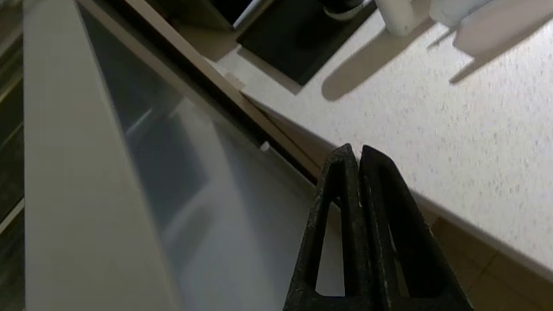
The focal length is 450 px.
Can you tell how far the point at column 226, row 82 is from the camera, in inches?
30.4 inches
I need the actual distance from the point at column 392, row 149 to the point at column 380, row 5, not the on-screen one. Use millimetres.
217 millimetres
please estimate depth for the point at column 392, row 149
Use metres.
0.525 metres
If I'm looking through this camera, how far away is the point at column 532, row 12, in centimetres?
49.3 centimetres
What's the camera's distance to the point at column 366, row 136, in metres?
0.559 metres
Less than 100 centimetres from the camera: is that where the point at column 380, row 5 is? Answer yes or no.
yes
